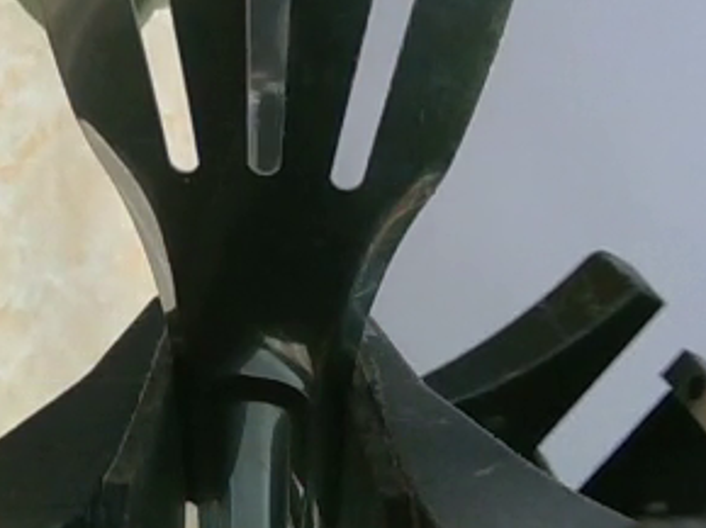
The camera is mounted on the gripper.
Query: Distance of the surface at 597,507 from camera < 51 millimeters? Write 1 for yes and 0 for no.
Result: 0
Query: Which one is more in the foreground, the surface at 483,414 or the surface at 383,100?
Result: the surface at 383,100
Query: Depth estimate for the surface at 37,239, please. [millimeters]
Result: 458 millimeters
Query: Which one is less deep in the scene, the surface at 626,15 or the surface at 35,208?
Result: the surface at 35,208
Query: How far does the surface at 35,208 sit from the surface at 675,259 in millimeters?
Result: 465 millimeters
Query: Where along the depth axis is the surface at 675,259, counting from the camera in millimeters?
Result: 713 millimeters
